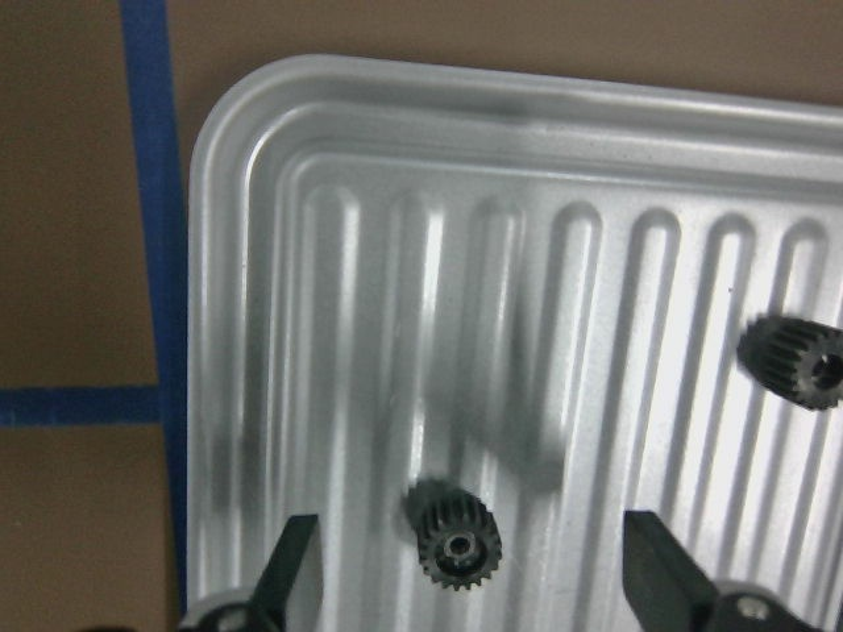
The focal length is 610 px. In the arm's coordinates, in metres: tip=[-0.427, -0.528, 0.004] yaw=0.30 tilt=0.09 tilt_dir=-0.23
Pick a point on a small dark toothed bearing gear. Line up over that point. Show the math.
Small dark toothed bearing gear: at (792, 354)
Going straight down, the gripper lands at: (470, 540)
Offset right in the image ~ 0.080 m
Offset up in the image ~ 0.049 m
Image right, in the arm's axes = (cos(yaw), sin(yaw)) = (cos(0.30), sin(0.30)) = (0.955, 0.296)
Image up, in the arm's axes = (-sin(yaw), cos(yaw)) = (-0.296, 0.955)
Move = offset right * image right + offset up * image up = 0.080 * (0.955, 0.296) + 0.049 * (-0.296, 0.955) = (0.062, 0.070) m
New position = tip + move = (-0.427, -0.528) + (0.062, 0.070) = (-0.365, -0.458) m
Distance to move = sqrt(0.062**2 + 0.070**2) = 0.094 m
Lined up before the move (within 0.02 m)? 0.094 >= 0.02, so no
